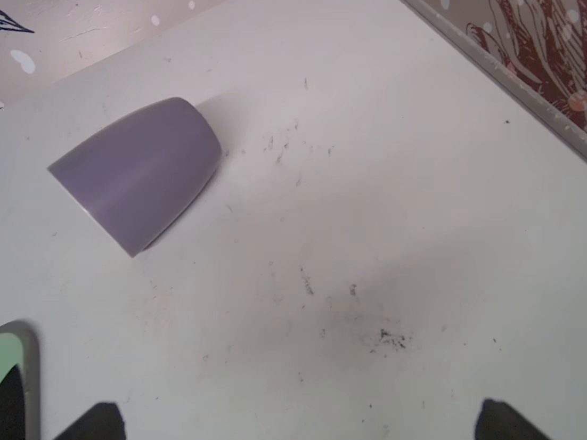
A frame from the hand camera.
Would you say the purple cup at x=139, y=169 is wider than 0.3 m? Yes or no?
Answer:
No
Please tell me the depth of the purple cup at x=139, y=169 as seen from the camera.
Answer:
254 mm
